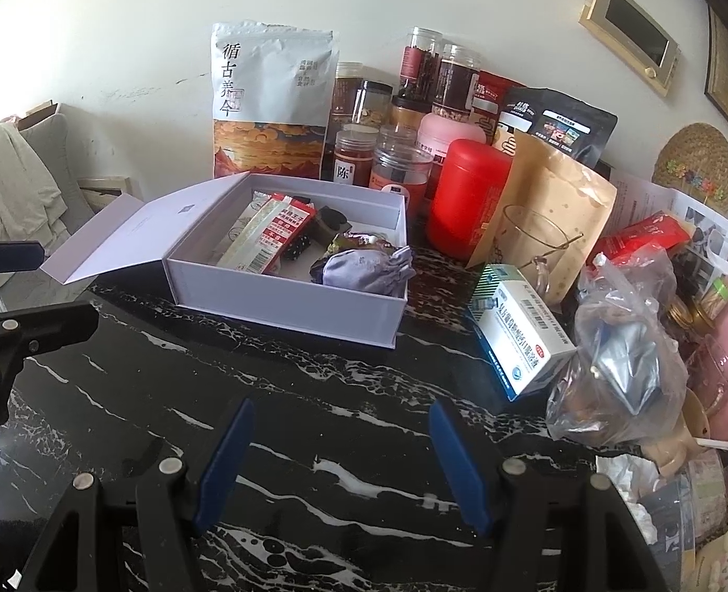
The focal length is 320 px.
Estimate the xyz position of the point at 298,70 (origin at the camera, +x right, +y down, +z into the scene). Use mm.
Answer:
(-80, -302, 346)

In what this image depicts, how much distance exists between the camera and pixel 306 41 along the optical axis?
32.2cm

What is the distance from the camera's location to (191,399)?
0.23m

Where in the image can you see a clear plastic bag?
(621,367)

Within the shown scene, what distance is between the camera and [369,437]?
23.3 cm

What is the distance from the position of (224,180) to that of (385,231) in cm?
24.4

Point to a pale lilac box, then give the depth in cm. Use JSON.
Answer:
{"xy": [291, 309], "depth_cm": 28.4}

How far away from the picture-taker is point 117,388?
21.2cm

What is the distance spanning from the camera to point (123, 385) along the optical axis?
0.710ft

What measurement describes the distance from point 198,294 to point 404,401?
0.22 m

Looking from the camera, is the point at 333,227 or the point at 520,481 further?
the point at 333,227

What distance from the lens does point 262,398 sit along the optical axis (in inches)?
9.49

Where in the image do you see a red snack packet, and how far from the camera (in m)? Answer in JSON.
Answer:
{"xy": [270, 236], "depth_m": 0.329}

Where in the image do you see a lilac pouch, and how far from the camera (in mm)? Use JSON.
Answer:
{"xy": [359, 270], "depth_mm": 261}

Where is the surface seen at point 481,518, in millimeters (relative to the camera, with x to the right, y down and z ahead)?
(31, 55, 63)

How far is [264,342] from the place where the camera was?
0.28 m

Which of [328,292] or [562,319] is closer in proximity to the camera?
[328,292]

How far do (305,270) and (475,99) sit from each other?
1.406 feet

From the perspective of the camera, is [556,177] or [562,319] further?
[562,319]

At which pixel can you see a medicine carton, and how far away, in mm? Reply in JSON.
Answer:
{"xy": [521, 336], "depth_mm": 265}

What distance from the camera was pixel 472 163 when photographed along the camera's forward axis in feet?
1.17

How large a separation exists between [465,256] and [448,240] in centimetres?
3.3
